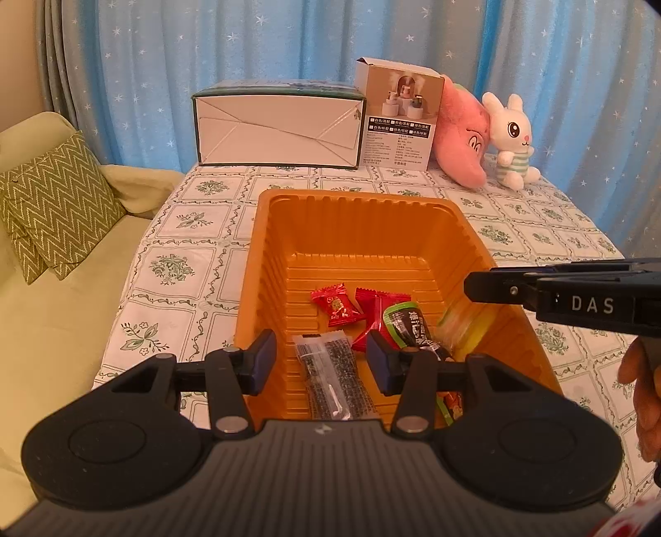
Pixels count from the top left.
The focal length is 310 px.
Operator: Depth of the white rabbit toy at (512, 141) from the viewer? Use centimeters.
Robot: about 45.9 cm
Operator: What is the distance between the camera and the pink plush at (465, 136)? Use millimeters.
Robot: about 487 mm
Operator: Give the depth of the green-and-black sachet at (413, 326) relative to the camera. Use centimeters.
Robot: about 22.3 cm
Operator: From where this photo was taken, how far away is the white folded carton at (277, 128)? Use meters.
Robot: about 0.453 m
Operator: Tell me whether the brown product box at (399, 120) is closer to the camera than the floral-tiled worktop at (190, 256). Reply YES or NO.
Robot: NO
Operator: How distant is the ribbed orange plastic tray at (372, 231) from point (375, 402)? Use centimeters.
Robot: about 17.9 cm
